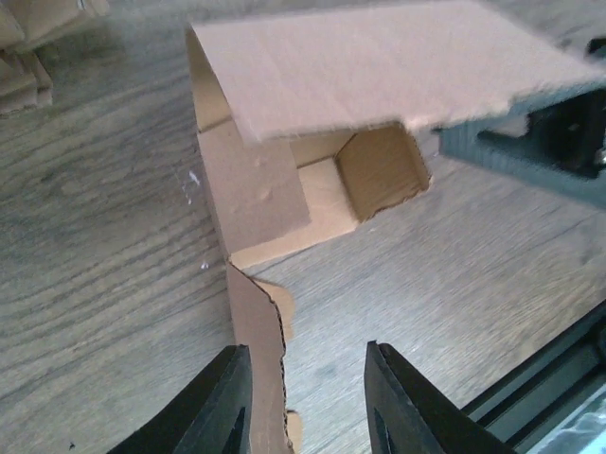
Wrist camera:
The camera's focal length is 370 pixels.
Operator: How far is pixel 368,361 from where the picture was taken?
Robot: I'd say 9.1 cm.
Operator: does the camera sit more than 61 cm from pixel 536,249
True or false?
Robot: false
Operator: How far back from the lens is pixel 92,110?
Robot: Approximately 25.6 cm.
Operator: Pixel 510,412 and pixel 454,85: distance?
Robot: It's about 32.8 cm.
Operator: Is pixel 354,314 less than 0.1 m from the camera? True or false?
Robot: false
